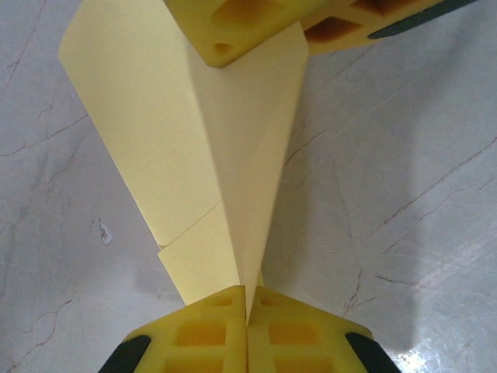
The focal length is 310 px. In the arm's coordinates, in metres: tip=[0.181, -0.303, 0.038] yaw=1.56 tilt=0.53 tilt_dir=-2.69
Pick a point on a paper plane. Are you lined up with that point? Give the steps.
Paper plane: pixel (178, 155)
Spot straight below the gripper: (261, 281)
Error right in the picture: about -0.031 m
Error up in the picture: about 0.048 m
Picture right, in the arm's axes = (cos(yaw), sin(yaw)) = (cos(1.56), sin(1.56)) = (0.011, 1.000)
Picture up, in the arm's axes = (-sin(yaw), cos(yaw)) = (-1.000, 0.011)
Move = error right * picture right + error up * picture up = -0.031 * (0.011, 1.000) + 0.048 * (-1.000, 0.011) = (-0.048, -0.030) m
New position = tip + move = (0.181, -0.303) + (-0.048, -0.030) = (0.133, -0.333) m
Length of the move = sqrt((-0.048)^2 + (-0.030)^2) = 0.057 m
Lined up (within 0.02 m)? 0.057 >= 0.02, so no
